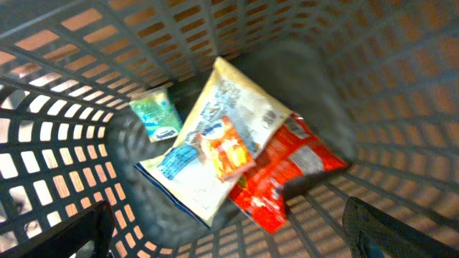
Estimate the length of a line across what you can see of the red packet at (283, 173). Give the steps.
True size ≈ 14.4 cm
Edges: (245, 211), (319, 139)
Size in the image = sqrt((319 - 245)^2 + (211 - 139)^2) = 103 px
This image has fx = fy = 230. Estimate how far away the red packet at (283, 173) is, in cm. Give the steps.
Distance = focal length * true size / size in the image = 230 * 14.4 / 103 = 32.2 cm
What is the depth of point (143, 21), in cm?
19.1
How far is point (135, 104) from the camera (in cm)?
31.2
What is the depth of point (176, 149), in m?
0.33
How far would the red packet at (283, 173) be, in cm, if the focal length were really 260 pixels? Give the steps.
Distance = focal length * true size / size in the image = 260 * 14.4 / 103 = 36.3 cm
